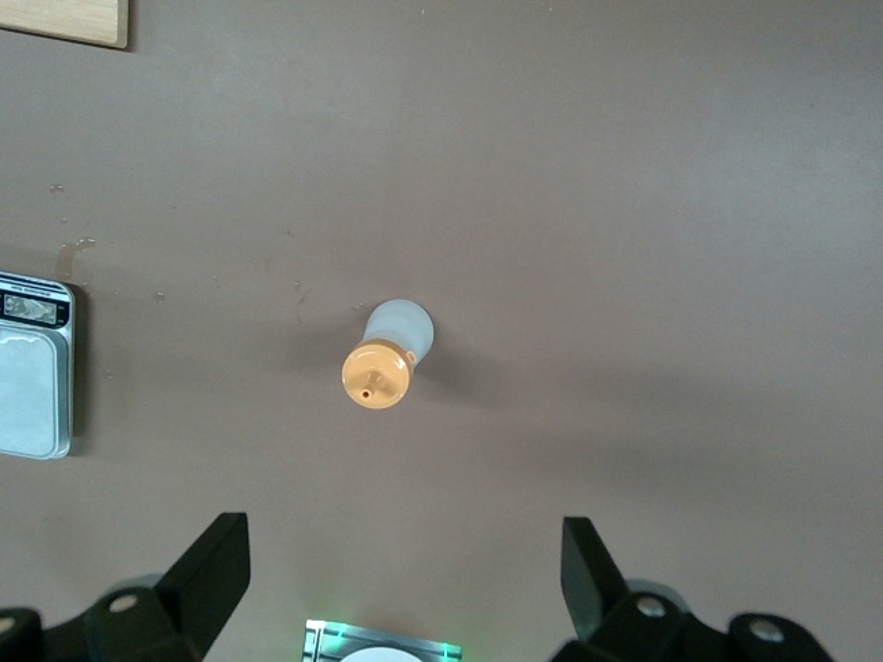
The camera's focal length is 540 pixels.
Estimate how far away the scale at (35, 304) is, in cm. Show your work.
True span ≈ 19.6 cm
Edges: (37, 279), (37, 458)
Span in pixels = 458 - 279 = 179 px
Distance = focal length * true span / span in pixels = 540 * 19.6 / 179 = 59.1 cm
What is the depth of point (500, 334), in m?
0.561
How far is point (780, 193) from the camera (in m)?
0.516
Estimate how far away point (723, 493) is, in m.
0.592
